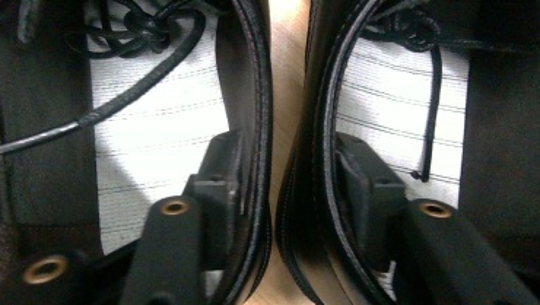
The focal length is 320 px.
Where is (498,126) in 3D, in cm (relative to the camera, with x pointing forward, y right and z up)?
(17.4, 12.1, 1.4)

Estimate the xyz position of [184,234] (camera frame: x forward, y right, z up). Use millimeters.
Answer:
(61, -17, -16)

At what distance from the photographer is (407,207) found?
2.85 inches

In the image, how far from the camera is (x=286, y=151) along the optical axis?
6.85 inches

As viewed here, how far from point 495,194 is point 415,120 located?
0.182ft

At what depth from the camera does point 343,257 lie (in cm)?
7.1

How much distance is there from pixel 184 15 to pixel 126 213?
0.113 metres

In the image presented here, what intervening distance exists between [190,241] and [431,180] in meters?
0.164

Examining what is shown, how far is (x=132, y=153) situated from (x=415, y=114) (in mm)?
161

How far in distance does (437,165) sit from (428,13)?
0.280ft

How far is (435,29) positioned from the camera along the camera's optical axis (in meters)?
0.181

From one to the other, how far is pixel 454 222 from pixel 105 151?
0.536ft

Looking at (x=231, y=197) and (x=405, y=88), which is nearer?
(x=231, y=197)

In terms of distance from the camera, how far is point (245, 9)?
3.12 inches

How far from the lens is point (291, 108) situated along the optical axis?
175 mm

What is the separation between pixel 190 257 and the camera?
0.185 ft

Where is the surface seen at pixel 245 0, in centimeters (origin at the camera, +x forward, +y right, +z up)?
(7.9, -0.6, 3.9)

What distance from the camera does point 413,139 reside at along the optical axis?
186 millimetres

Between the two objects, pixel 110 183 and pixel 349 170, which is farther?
pixel 110 183

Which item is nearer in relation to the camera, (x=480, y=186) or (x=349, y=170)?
(x=349, y=170)

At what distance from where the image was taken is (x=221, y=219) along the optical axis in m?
0.073
